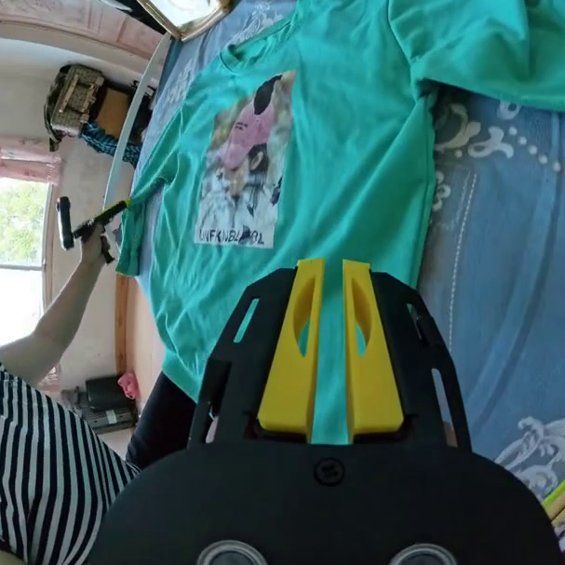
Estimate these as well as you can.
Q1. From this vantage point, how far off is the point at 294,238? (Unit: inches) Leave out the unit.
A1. 12.1

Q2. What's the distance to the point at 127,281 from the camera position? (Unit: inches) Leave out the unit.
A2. 125.7

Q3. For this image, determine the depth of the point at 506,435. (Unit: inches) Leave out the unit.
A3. 5.5

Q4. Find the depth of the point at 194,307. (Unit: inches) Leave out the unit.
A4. 18.9

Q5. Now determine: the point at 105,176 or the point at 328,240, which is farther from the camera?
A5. point at 105,176

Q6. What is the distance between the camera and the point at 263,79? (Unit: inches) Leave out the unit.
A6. 14.3

